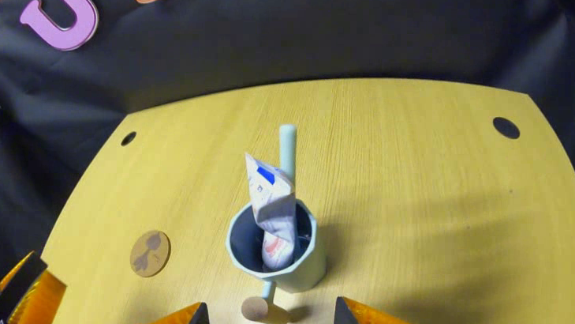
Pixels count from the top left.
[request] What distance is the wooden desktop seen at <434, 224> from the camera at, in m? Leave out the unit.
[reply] 0.264
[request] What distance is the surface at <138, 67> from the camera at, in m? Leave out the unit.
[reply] 0.518
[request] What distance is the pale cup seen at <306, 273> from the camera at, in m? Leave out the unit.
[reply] 0.202
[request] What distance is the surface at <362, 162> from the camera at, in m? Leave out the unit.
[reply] 0.359
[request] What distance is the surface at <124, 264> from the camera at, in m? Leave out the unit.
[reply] 0.324
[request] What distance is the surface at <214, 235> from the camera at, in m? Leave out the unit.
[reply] 0.330
